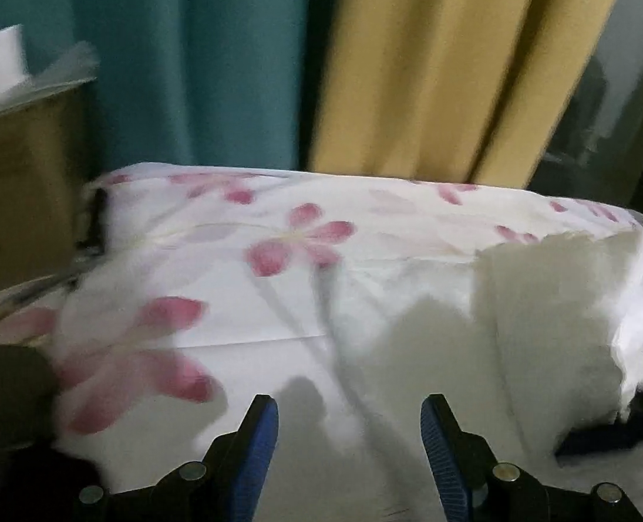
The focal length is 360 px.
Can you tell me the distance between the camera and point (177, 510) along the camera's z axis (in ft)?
0.19

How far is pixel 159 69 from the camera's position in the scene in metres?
0.28

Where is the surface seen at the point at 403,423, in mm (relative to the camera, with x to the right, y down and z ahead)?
(41, 82, 166)

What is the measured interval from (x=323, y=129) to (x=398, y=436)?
0.30 metres

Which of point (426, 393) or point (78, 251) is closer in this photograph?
point (426, 393)

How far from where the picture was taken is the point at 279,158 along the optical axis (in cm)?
38.0

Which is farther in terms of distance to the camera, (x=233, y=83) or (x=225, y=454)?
(x=233, y=83)

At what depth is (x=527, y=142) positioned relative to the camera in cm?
40.5

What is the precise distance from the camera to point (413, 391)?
0.18 metres

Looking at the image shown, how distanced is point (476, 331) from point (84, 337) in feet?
0.85

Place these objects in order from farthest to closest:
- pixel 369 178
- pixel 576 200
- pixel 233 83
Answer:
1. pixel 576 200
2. pixel 369 178
3. pixel 233 83

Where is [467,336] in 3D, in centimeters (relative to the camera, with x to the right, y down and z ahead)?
(9.8, 5.0, 22.6)

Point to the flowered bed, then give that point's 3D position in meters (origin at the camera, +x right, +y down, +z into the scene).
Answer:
[296, 253], at (-0.019, -0.006, 0.277)

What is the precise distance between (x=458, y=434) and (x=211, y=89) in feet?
1.11

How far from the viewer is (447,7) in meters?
0.26

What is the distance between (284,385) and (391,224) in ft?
0.68

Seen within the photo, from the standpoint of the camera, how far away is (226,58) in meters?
0.29

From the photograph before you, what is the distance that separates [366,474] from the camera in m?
0.14
